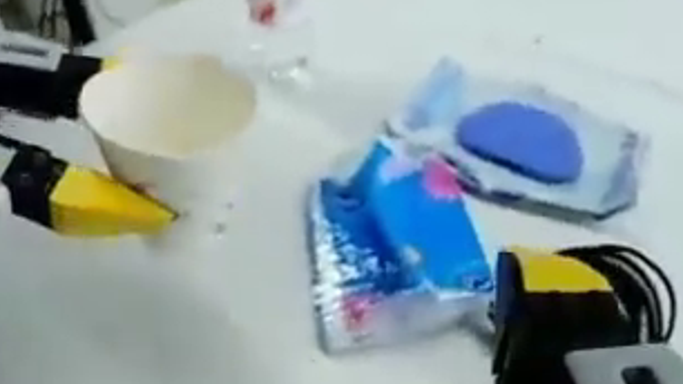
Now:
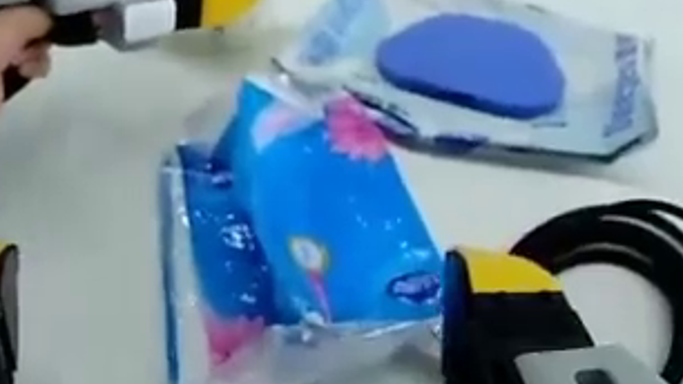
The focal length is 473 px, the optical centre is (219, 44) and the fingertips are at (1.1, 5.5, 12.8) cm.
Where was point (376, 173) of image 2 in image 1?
[452, 209]
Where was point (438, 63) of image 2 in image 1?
[498, 138]
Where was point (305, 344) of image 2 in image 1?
[419, 299]
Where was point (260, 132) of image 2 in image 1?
[381, 176]
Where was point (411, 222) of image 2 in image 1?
[473, 243]
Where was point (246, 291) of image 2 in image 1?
[371, 275]
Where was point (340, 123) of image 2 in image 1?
[432, 175]
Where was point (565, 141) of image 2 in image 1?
[575, 202]
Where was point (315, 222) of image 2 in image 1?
[416, 236]
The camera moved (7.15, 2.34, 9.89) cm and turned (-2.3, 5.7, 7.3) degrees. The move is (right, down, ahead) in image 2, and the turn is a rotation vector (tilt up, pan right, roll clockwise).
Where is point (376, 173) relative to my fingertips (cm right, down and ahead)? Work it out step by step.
In image 1: (452, 209)
Lens distortion: too large to triangulate
Depth by eye ~ 19.4 cm
Right of the camera ~ 6.9 cm
Down from the camera ~ 5.6 cm
From the fingertips = (right, down, depth) - fingertips = (6.9, 5.6, 19.4) - (1.1, 5.5, 12.8) = (5.8, 0.1, 6.6) cm
If I closed now, would that point be between the fingertips? no
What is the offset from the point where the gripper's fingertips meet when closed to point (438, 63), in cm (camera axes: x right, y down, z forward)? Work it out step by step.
In image 1: (498, 138)
Lens distortion: too large to triangulate
Depth by eye ~ 23.7 cm
Right of the camera ~ 11.9 cm
Down from the camera ~ 1.0 cm
From the fingertips = (right, down, depth) - fingertips = (11.9, 1.0, 23.7) - (1.1, 5.5, 12.8) = (10.8, -4.5, 10.9) cm
If I closed now, would that point be between the fingertips? no
